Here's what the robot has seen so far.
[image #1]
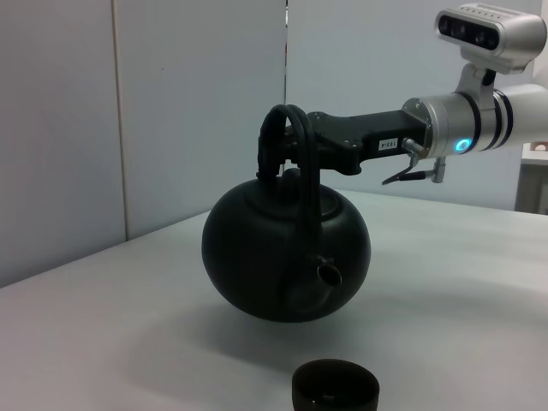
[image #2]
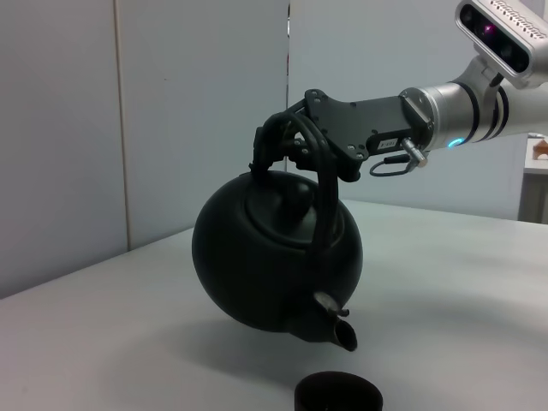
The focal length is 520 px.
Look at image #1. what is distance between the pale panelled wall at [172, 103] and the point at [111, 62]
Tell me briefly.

113 mm

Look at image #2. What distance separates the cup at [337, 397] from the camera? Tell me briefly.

Depth: 308 mm.

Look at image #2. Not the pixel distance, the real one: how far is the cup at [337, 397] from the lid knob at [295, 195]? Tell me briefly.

Roughly 126 mm.

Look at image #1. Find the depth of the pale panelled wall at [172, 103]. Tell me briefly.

Looks like 682 mm.

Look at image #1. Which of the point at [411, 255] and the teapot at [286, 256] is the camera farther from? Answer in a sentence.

The more distant is the point at [411, 255].

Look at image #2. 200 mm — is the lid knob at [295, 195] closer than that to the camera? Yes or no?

No.

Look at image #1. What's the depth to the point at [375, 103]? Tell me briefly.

About 877 mm.

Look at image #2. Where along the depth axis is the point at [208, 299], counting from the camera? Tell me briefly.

Close to 506 mm.

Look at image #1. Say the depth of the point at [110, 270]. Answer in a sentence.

The camera is 556 mm from the point at [110, 270].

